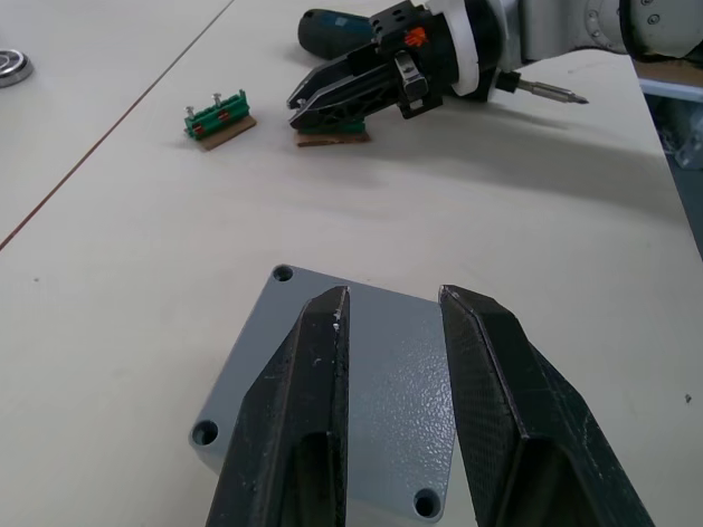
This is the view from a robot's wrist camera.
Let me check the distance from the point at column 400, row 309 to the point at column 399, row 344. [inches]
=> 0.5 inches
Is the distance from the camera to the point at column 400, row 309 smaller than the distance from the camera to the point at column 2, row 408? Yes or no?
=> yes
For this image, determine the depth of the point at column 545, row 144. [inches]
=> 12.4 inches
Judging from the image, how far is the point at column 21, row 434 from the point at column 545, row 144? [inches]
=> 13.7 inches
